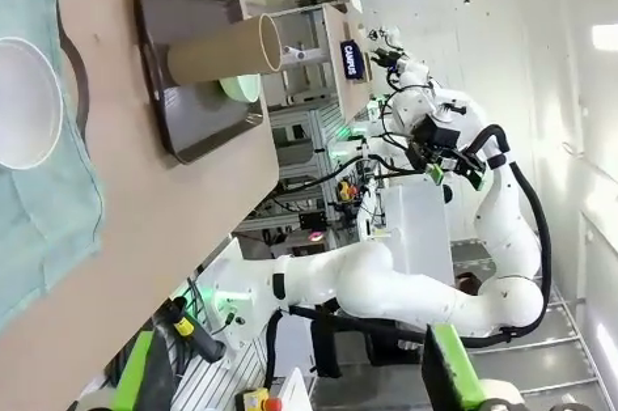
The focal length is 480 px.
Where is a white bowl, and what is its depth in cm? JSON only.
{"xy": [22, 126], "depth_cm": 36.8}
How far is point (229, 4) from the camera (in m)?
0.92
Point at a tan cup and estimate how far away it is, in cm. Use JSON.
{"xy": [244, 47], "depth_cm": 63.2}
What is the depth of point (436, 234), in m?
2.59
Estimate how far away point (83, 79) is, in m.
0.45
